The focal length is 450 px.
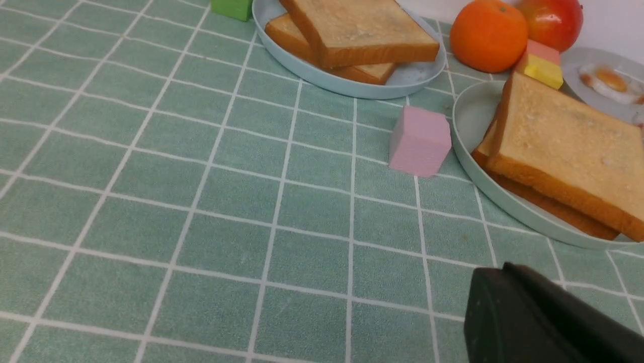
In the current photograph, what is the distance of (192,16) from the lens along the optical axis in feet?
1.34

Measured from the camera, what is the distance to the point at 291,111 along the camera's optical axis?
0.35 metres

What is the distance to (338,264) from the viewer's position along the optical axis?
25.9 centimetres

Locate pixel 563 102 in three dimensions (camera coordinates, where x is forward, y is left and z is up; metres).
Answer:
(0.369, -0.193, 0.069)

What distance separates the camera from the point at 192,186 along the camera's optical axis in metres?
0.27

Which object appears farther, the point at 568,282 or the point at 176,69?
the point at 176,69

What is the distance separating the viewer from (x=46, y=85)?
11.78 inches

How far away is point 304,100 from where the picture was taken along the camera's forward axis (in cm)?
36.4

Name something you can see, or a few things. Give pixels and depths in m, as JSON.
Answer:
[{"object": "plate", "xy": [466, 116], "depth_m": 0.394}]

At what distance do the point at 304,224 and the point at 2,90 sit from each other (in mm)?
208

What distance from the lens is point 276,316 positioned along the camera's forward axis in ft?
0.75

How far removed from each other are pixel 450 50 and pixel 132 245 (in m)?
0.39

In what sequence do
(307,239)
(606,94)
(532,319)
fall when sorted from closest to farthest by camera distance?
(532,319) < (307,239) < (606,94)

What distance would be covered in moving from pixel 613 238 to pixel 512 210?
7.8 cm

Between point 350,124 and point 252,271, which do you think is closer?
point 252,271

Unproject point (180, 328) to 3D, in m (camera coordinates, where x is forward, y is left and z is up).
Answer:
(0.211, 0.066, -0.065)

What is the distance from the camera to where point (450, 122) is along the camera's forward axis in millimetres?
392

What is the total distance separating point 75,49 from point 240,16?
0.486 feet
